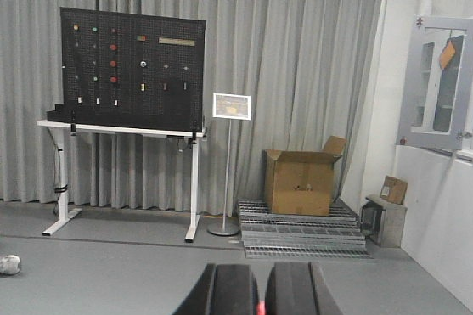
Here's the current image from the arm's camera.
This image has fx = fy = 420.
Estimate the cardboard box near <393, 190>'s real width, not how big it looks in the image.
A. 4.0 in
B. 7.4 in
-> B.
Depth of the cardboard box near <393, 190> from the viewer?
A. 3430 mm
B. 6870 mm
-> A.
